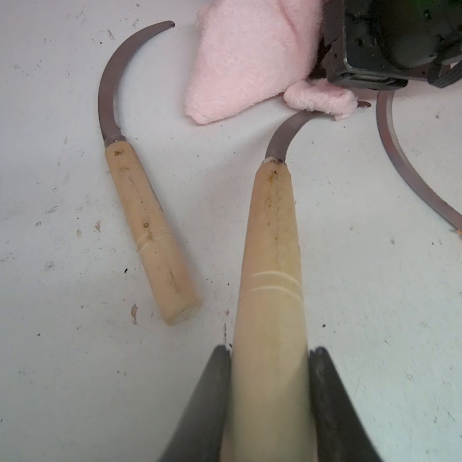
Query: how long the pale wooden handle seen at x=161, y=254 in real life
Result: approx. 12.8 centimeters
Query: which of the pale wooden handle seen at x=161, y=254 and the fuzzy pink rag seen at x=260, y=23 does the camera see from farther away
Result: the fuzzy pink rag
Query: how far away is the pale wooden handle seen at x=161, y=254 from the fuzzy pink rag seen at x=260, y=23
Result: approx. 17.2 centimeters
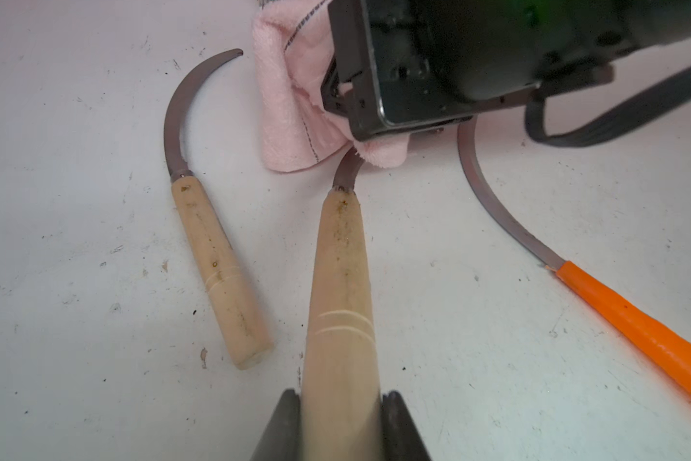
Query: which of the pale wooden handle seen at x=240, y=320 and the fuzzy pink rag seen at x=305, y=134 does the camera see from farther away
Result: the fuzzy pink rag
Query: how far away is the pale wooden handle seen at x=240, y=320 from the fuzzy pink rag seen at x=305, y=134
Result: approx. 12.6 centimeters
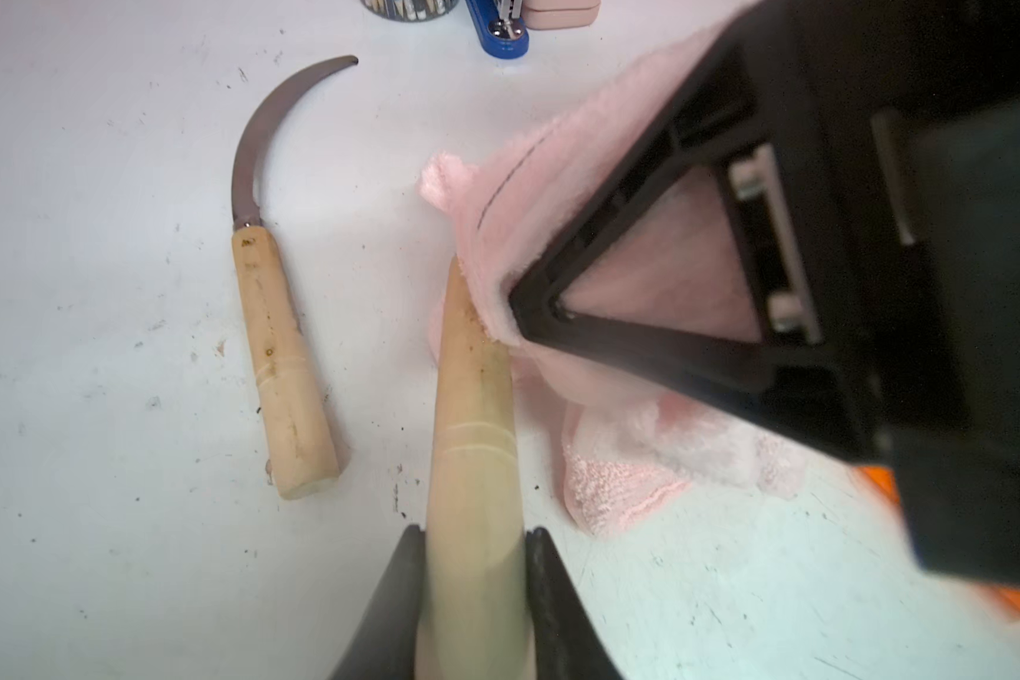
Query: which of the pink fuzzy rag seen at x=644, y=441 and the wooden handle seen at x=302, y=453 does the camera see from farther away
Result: the wooden handle
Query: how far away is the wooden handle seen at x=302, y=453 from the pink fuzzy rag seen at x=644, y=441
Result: approx. 12.2 centimeters
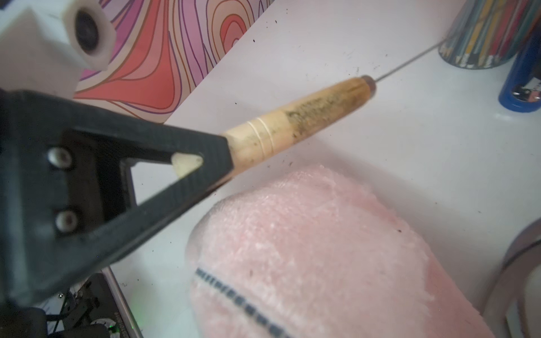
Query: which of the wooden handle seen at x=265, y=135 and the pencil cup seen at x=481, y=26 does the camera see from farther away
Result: the pencil cup
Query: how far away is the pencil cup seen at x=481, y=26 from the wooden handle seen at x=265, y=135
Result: approx. 34.2 centimeters
